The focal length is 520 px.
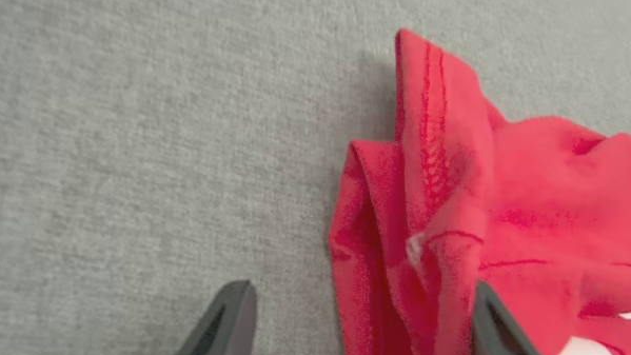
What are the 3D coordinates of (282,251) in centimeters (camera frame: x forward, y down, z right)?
(13.4, 1.9, -0.8)

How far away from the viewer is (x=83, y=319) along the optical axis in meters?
0.107

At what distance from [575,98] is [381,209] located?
0.161 m

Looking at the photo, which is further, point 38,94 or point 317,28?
point 317,28

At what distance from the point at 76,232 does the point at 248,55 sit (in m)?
0.071

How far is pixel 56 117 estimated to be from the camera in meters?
0.123

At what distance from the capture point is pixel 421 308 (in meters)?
0.117

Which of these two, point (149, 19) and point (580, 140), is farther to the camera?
point (580, 140)

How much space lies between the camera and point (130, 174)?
12.5cm

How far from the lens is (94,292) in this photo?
110 mm

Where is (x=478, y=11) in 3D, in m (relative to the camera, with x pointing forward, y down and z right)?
(0.233, -0.073, 0.072)

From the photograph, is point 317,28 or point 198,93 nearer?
point 198,93

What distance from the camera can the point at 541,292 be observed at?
13.3cm

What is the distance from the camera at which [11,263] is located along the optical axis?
0.348ft

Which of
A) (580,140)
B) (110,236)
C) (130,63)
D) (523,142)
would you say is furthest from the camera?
(580,140)

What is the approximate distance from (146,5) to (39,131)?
48 millimetres

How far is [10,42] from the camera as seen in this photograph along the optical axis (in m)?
0.127

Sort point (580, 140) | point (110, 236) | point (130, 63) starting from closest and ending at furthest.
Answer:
point (110, 236) < point (130, 63) < point (580, 140)

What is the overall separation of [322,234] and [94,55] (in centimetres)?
7.1

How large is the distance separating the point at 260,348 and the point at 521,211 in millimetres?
86

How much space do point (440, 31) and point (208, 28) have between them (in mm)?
99

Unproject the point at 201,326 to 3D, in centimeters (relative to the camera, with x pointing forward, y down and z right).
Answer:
(9.1, 2.6, -2.0)

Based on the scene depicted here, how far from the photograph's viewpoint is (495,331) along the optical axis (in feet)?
0.277
